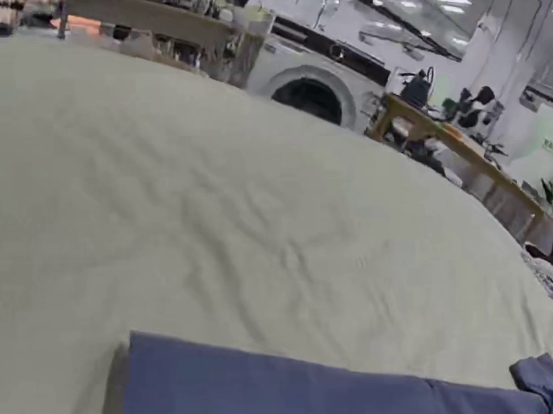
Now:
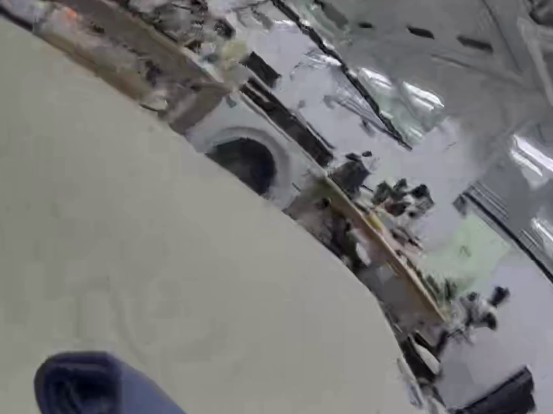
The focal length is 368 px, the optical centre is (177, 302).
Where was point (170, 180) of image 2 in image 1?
[245, 117]
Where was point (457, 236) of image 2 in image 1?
[536, 132]
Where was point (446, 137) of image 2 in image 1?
[489, 35]
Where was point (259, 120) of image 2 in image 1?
[305, 58]
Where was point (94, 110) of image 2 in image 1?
[147, 78]
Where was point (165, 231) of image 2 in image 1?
[259, 152]
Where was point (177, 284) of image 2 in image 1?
[289, 191]
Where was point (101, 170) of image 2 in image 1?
[175, 115]
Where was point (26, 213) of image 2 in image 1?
[114, 149]
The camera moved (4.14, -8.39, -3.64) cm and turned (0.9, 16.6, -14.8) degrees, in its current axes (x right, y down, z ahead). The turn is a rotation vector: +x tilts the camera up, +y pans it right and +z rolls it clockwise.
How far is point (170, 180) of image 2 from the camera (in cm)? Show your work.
Same point in image 1: (245, 117)
Lens distortion: too large to triangulate
Depth by eye ≈ 71.9 cm
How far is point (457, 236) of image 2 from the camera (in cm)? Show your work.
Same point in image 1: (536, 132)
Lens distortion: too large to triangulate
Depth by eye ≈ 460.7 cm
